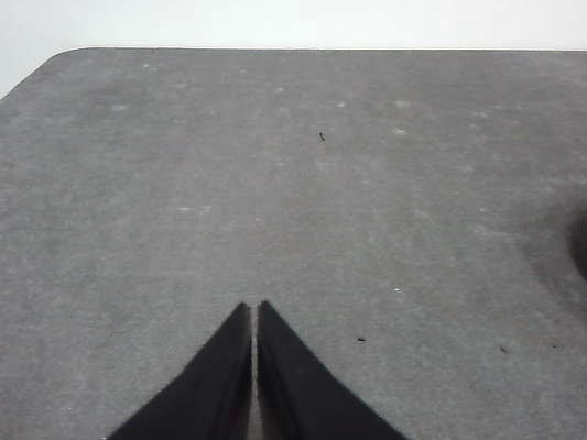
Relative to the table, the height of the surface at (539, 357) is 0 cm.
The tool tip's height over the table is 12 cm.
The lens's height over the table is 21 cm.
